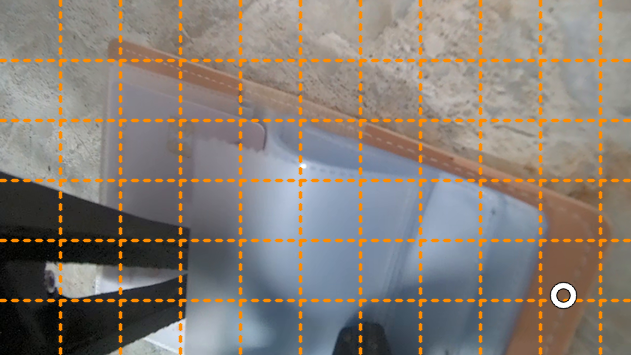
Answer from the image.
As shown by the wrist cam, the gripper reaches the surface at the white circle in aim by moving up.
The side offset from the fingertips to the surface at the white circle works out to 45 millimetres to the right.
